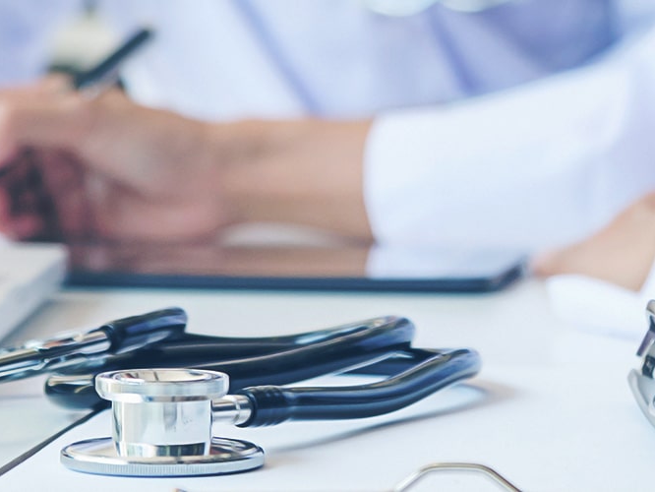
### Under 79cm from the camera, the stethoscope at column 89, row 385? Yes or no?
yes

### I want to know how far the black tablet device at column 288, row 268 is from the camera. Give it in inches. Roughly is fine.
approx. 31in

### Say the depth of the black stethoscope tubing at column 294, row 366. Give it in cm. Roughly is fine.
approx. 51cm

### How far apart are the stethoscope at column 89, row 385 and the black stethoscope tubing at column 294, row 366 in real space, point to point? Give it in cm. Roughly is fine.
approx. 5cm

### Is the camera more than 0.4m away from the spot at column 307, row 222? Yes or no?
yes

